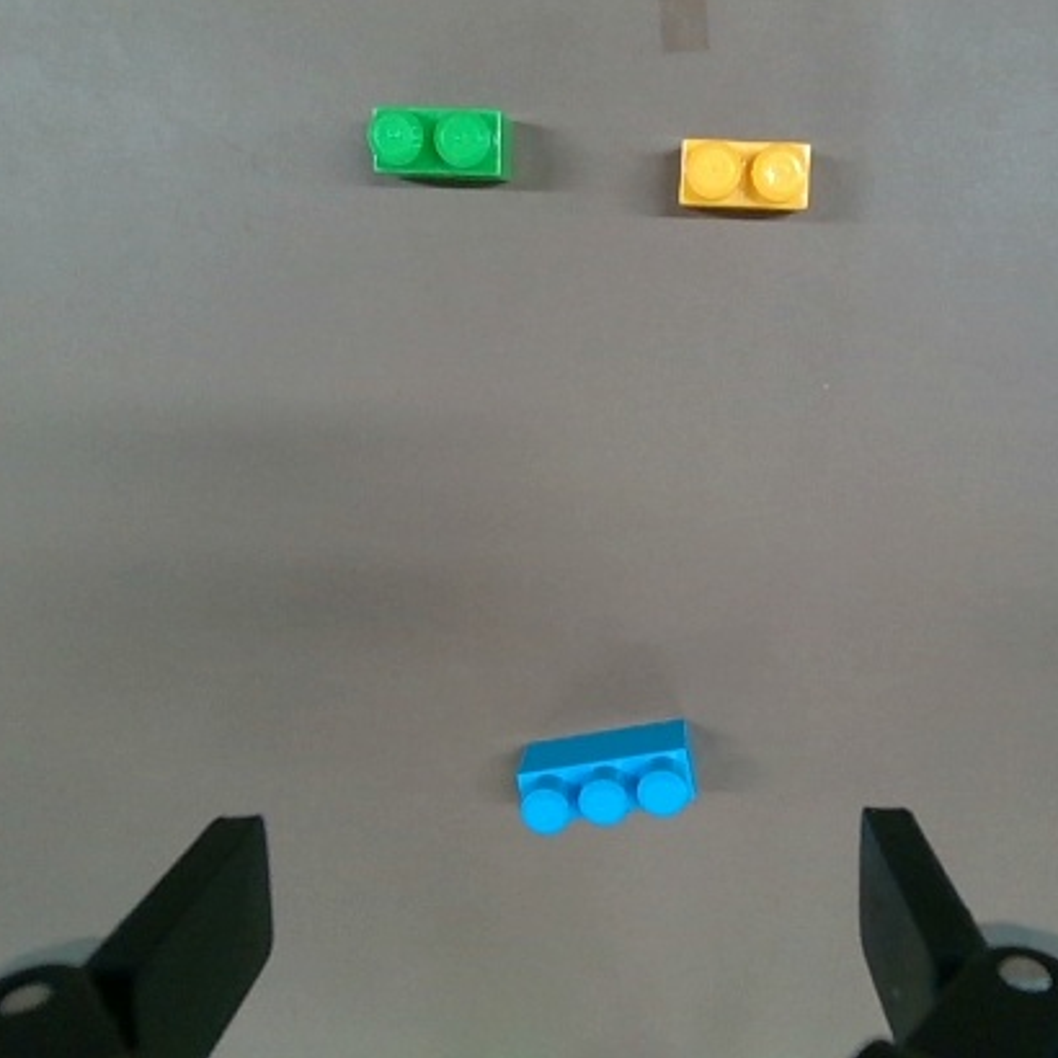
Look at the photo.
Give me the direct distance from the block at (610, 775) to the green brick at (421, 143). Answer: 341 millimetres
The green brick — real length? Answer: 67 millimetres
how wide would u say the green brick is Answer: 33 millimetres
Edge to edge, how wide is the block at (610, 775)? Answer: 54 millimetres
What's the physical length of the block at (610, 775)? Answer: 95 millimetres
